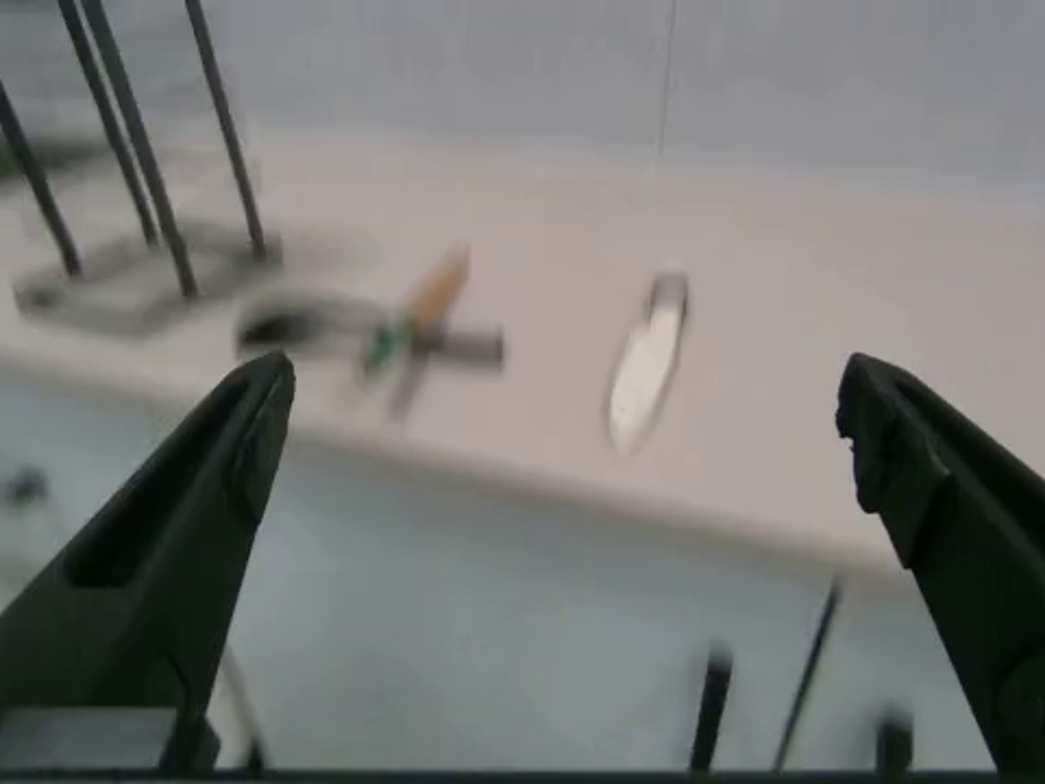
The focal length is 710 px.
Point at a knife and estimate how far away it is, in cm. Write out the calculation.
Position in the image: (645, 382)
Edges: (623, 352), (674, 372)
Apparent size = √((674 − 623)² + (372 − 352)²) = 55 px
Real size ≈ 3.3 cm
Distance from the camera = focal length × real size ÷ apparent size = 710 × 3.3 ÷ 55 = 42.6 cm
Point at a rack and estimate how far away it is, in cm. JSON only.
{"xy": [164, 218], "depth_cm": 46.4}
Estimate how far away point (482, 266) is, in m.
0.563
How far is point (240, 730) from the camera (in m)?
0.624
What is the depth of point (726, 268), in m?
0.563
